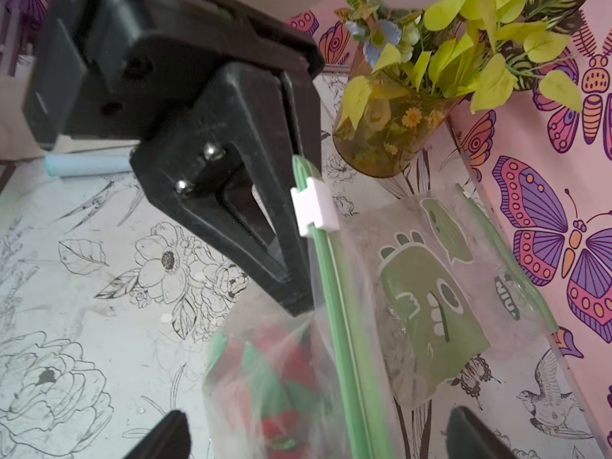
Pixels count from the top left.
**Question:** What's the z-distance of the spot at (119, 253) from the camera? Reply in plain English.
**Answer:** About 39.6 cm from the camera.

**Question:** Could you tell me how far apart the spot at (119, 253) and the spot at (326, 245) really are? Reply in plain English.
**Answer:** Around 37.4 cm, point to point.

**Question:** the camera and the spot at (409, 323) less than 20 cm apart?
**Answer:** No

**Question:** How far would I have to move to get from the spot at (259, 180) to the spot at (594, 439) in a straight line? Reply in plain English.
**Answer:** Roughly 59.2 cm.

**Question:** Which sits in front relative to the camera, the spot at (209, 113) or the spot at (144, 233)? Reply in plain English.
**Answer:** Looks like the spot at (209, 113).

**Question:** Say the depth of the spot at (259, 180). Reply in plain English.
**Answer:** It's 10.8 cm away.

